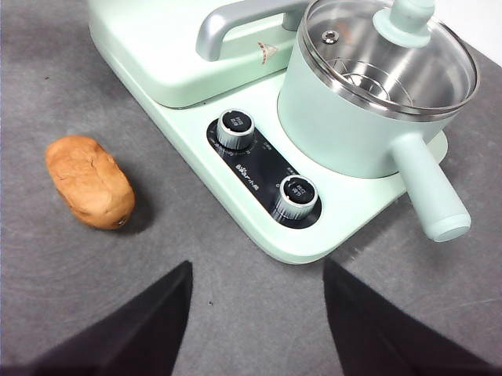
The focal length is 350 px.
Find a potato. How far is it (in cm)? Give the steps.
Pixel: (91, 183)
Edges: (61, 138), (120, 226)
Size in the image = √((120 − 61)² + (226 − 138)²) = 106 px
Actual size ≈ 9.1 cm
Distance from the camera = focal length × actual size / size in the image = 350 × 9.1 / 106 = 30.0 cm
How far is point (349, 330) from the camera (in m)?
0.10
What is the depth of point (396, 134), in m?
0.28
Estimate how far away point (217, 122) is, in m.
0.33
